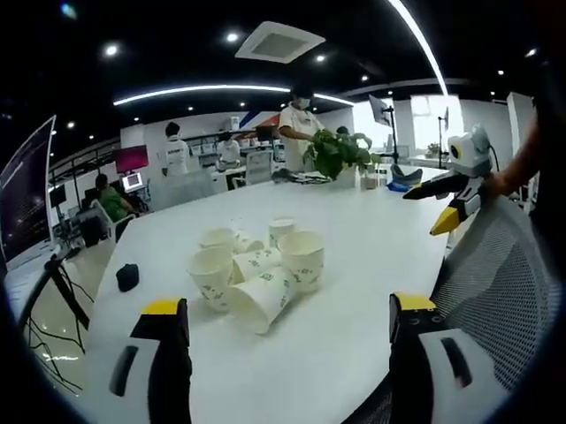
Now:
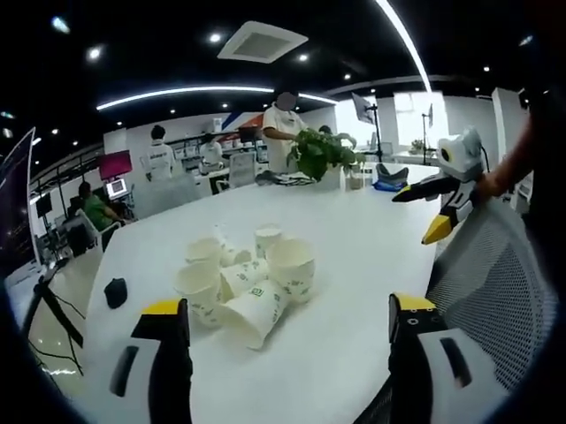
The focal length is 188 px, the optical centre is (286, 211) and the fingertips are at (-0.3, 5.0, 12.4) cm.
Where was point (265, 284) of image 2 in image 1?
[276, 271]
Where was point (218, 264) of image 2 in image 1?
[232, 251]
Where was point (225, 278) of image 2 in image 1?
[238, 264]
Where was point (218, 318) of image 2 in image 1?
[228, 302]
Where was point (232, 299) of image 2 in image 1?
[242, 282]
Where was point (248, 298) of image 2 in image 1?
[259, 281]
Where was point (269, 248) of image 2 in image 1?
[281, 237]
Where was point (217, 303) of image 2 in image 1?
[228, 285]
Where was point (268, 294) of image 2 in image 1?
[278, 279]
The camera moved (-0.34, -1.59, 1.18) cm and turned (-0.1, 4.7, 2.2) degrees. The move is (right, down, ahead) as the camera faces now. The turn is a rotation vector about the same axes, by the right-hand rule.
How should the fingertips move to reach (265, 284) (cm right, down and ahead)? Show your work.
Match in image 1: (276, 271)
Lens distortion: too large to triangulate
Depth ~ 24.5 cm
Right of the camera ~ -2.9 cm
Down from the camera ~ 10.2 cm
Offset = (right, down, depth) - fingertips = (-2.9, 10.2, 24.5) - (-0.3, 5.0, 12.4) = (-2.6, 5.2, 12.1) cm
If I closed now, would that point be between the fingertips? no
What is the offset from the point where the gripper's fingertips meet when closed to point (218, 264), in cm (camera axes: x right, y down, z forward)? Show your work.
Match in image 1: (232, 251)
Lens distortion: too large to triangulate
Depth ~ 30.4 cm
Right of the camera ~ -11.9 cm
Down from the camera ~ 9.3 cm
Offset = (right, down, depth) - fingertips = (-11.9, 9.3, 30.4) - (-0.3, 5.0, 12.4) = (-11.6, 4.3, 18.0) cm
If I closed now, would that point be between the fingertips? no
